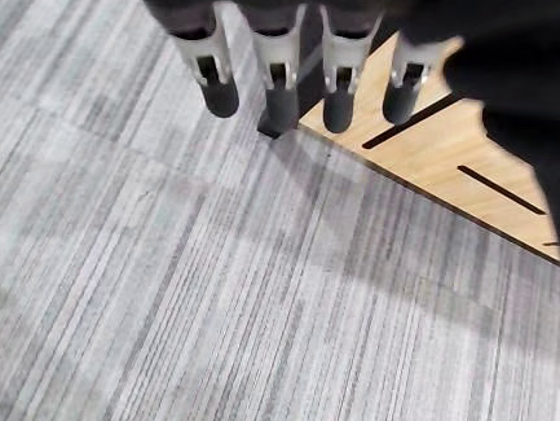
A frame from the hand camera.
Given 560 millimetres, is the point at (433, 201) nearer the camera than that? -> no
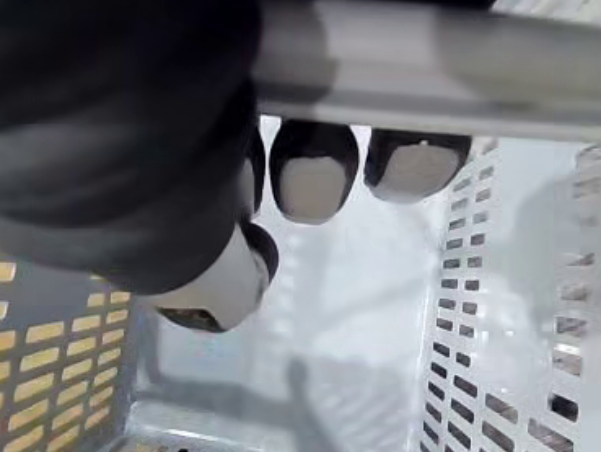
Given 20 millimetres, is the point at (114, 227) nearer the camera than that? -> no
